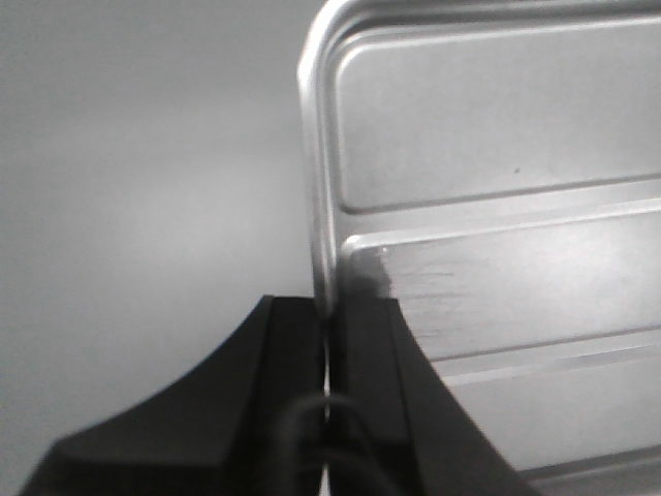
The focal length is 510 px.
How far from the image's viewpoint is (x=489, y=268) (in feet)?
0.463

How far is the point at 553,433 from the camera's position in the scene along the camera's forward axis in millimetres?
173

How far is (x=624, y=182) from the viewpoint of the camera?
0.466 ft

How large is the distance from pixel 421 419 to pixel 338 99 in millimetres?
78

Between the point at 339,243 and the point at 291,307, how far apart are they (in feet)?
0.089

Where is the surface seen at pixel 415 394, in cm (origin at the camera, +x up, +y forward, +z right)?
(-2.6, 7.9, 1.5)

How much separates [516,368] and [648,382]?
0.054 metres

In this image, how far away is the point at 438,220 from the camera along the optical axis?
13.6 centimetres

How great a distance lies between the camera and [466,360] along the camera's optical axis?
150 millimetres

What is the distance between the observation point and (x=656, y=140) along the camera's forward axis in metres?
0.139

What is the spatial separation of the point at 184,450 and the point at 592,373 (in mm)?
146

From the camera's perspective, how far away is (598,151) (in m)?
0.139

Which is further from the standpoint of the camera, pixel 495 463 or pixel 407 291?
pixel 407 291

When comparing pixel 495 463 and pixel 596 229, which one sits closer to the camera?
pixel 495 463

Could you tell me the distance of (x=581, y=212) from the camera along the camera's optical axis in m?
0.142

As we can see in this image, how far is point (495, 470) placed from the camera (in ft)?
0.202

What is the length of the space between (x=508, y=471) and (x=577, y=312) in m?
0.102

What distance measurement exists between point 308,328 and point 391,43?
0.070m

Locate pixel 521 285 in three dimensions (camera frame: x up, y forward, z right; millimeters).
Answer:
(-17, 143, 57)

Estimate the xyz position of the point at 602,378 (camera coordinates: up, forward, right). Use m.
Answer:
(-0.049, 0.163, 0.090)
